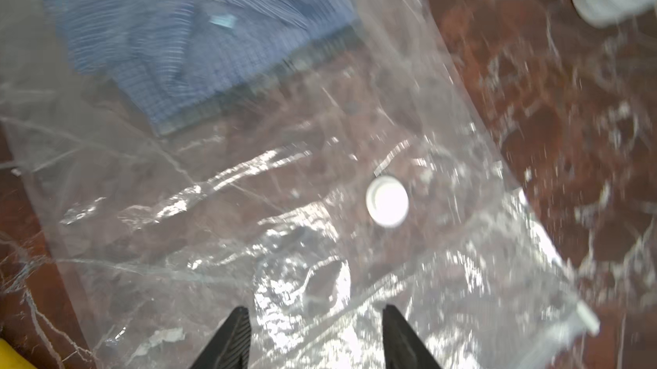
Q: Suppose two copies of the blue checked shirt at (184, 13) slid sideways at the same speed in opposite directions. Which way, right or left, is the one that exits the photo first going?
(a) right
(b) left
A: b
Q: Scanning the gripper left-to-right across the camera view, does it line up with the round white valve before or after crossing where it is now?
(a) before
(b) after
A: b
